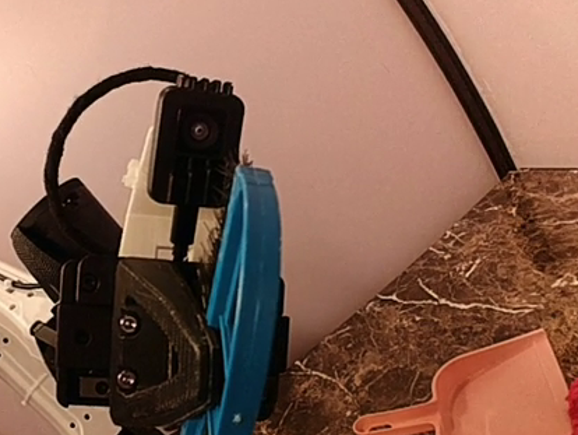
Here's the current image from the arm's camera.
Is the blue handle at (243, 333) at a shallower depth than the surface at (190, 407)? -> yes
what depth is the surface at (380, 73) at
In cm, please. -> 77.3
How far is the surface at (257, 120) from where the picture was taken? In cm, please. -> 70.5
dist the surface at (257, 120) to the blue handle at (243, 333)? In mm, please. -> 641
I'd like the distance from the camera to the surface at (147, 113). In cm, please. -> 65.6
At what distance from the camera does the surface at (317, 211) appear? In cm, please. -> 73.9
